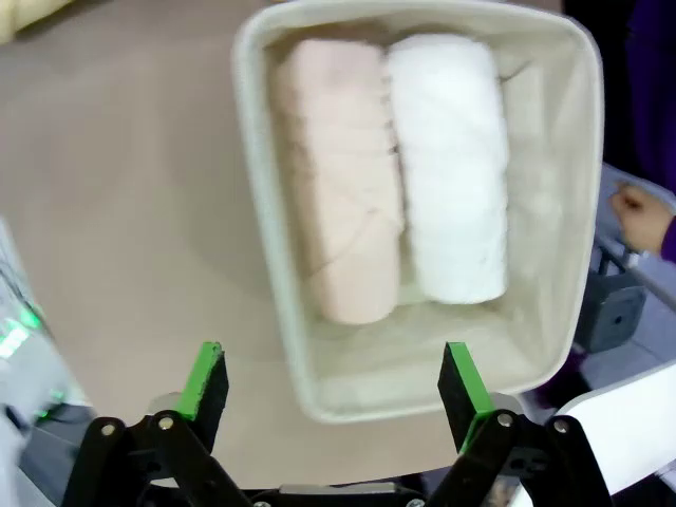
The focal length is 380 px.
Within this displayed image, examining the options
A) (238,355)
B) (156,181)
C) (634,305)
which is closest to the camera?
(156,181)

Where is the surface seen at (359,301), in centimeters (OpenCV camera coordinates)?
(1.7, 3.1, 30.3)

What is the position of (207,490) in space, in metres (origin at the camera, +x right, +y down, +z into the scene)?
(-0.028, 0.049, 0.069)

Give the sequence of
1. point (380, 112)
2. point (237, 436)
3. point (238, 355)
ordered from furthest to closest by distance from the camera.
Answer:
point (237, 436), point (238, 355), point (380, 112)

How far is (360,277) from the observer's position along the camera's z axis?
294mm

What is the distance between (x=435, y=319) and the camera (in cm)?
36.9

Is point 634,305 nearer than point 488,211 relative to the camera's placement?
No

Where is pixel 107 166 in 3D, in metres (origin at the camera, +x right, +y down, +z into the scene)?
(-0.208, -0.086, 0.296)

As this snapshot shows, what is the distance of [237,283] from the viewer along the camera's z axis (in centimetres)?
36.0

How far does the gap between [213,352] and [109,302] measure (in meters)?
0.302

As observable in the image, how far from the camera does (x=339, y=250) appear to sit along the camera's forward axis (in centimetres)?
28.4

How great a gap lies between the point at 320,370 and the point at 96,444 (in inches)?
9.85

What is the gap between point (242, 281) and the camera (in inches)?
14.18

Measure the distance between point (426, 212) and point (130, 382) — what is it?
38.6cm

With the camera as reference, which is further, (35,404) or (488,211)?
(35,404)

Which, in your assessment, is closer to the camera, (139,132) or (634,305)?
(139,132)

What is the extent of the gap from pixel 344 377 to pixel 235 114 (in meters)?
0.237

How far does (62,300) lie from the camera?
1.139ft

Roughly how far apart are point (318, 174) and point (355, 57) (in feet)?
0.272

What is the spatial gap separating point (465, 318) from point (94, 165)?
0.382m

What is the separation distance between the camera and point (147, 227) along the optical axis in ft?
1.071

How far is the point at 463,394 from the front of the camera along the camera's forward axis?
0.112 m

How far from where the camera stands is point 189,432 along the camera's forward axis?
0.286 feet
